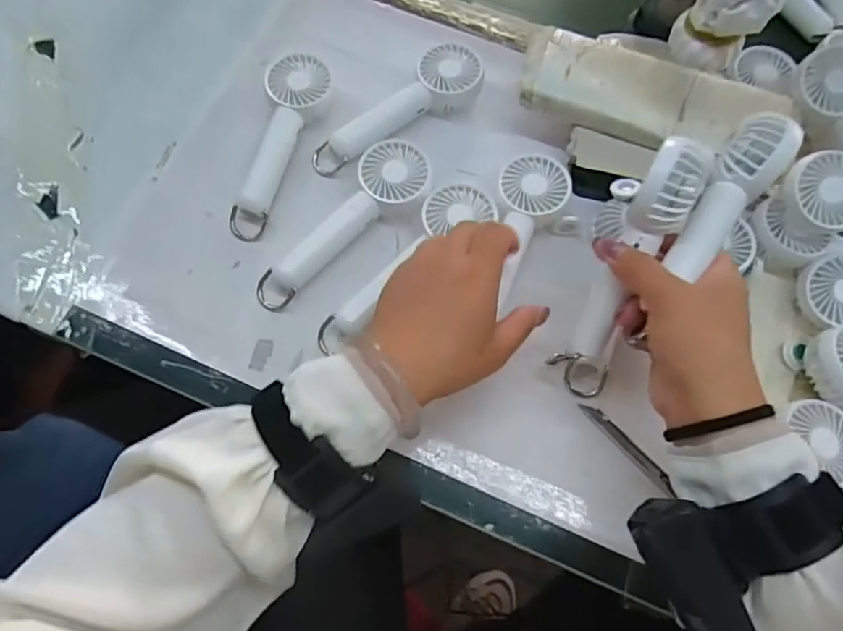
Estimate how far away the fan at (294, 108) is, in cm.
45.6
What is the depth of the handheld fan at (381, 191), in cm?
43.2
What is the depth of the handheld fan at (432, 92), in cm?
47.6
